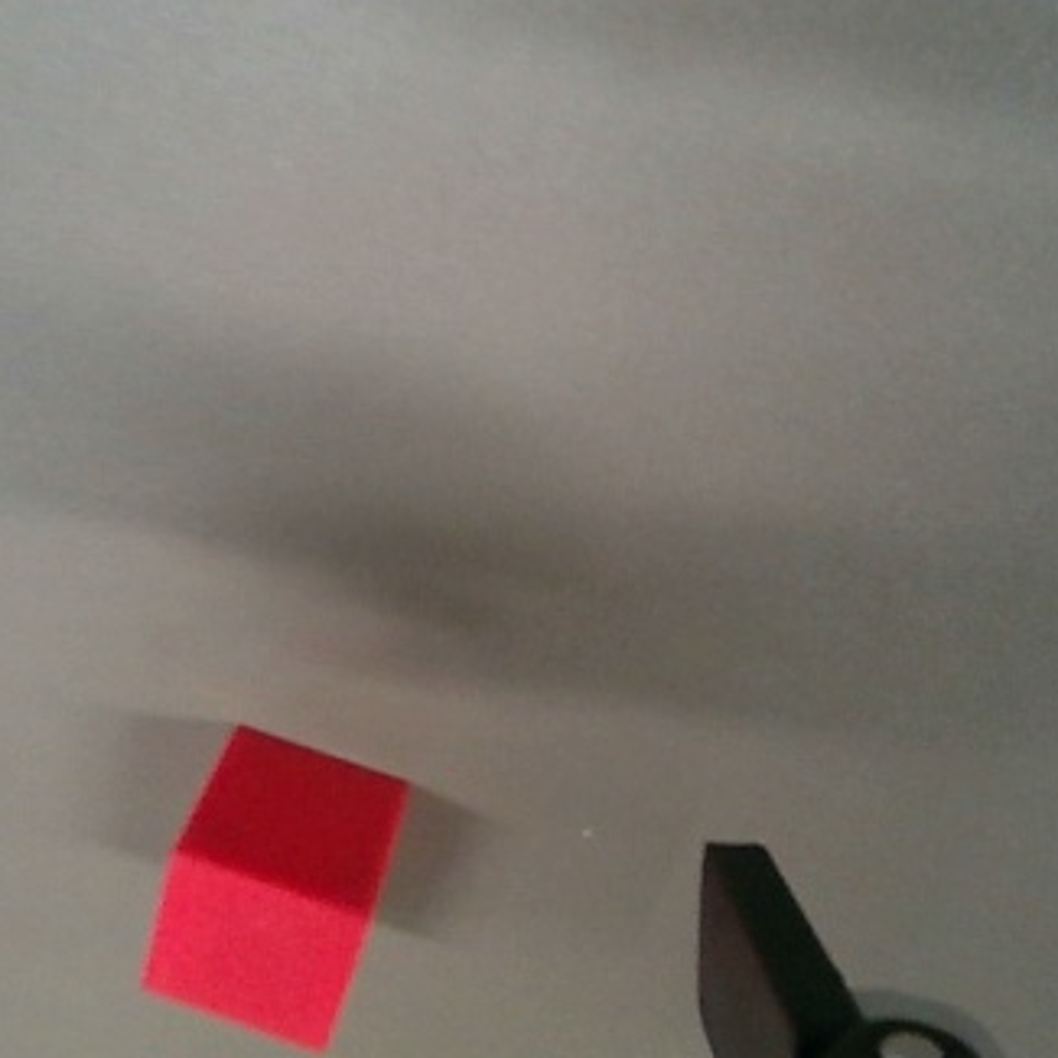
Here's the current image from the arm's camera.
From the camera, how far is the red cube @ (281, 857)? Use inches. I'd say 8.1 in.
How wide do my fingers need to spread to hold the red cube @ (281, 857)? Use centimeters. Maybe 3.3 cm.
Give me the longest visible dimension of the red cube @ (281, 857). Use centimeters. 4.7 cm, roughly.
